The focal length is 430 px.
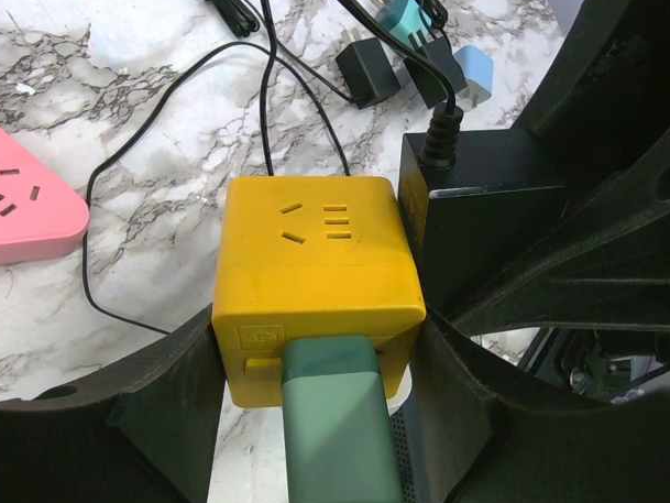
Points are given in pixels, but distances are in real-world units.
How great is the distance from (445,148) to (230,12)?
0.260 metres

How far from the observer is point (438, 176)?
0.389 feet

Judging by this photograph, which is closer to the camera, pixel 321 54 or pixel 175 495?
pixel 175 495

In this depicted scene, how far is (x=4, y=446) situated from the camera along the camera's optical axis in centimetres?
4.9

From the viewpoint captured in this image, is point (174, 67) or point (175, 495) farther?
point (174, 67)

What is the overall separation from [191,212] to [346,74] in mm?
182

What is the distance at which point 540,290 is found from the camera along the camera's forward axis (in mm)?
138

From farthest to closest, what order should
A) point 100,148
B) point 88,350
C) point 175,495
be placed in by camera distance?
point 100,148, point 88,350, point 175,495

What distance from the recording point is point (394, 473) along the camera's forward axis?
0.098m

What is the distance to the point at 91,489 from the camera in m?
0.065

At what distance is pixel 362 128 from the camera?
14.67 inches

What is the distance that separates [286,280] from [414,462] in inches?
10.02

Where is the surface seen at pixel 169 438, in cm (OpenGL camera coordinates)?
(-3.5, -4.0, -9.2)

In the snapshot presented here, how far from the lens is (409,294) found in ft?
0.391

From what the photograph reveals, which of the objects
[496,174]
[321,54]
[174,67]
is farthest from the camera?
[321,54]

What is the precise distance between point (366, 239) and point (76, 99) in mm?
221

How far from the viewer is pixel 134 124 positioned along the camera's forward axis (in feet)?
0.885

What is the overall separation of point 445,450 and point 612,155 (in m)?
0.123

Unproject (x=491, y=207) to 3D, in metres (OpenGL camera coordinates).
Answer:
(0.043, 0.012, -0.119)

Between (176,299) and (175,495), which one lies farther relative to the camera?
(176,299)

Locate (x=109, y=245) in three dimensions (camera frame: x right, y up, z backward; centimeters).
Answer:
(-13.1, 0.3, -25.1)

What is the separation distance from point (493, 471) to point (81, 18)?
319 mm

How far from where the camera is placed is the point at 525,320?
0.492 feet
